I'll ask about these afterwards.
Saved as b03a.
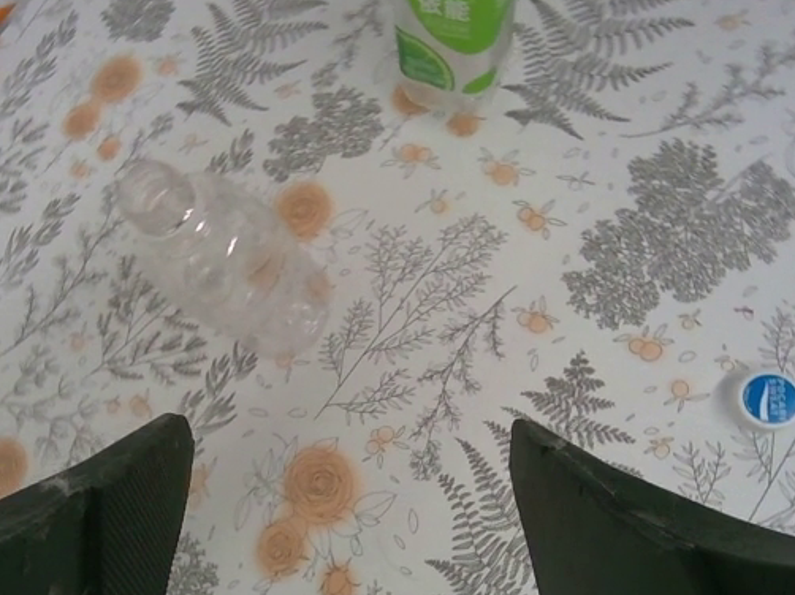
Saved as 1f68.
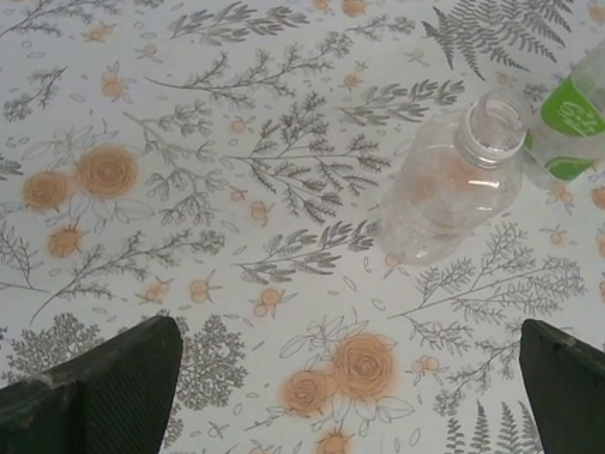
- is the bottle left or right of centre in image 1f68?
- right
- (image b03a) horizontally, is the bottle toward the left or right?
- left
